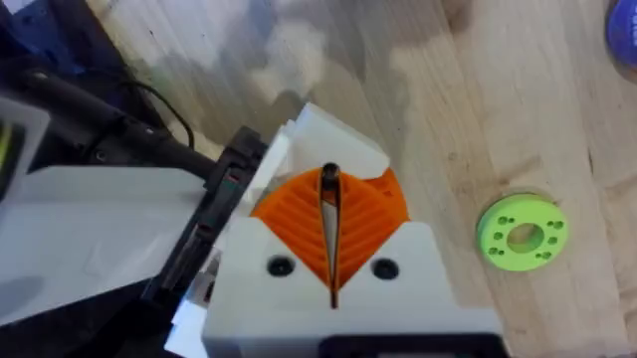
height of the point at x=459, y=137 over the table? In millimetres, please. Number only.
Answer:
0
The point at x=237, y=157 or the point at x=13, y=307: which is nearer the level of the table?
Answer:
point at x=237, y=157
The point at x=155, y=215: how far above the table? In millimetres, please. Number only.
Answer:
218
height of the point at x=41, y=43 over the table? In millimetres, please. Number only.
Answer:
23
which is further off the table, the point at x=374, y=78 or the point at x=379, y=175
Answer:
point at x=379, y=175
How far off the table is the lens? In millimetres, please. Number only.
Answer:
356
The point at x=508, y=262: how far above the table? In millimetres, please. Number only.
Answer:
20
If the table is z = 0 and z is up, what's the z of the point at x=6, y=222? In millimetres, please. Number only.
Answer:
265
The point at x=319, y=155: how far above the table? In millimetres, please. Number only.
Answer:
180
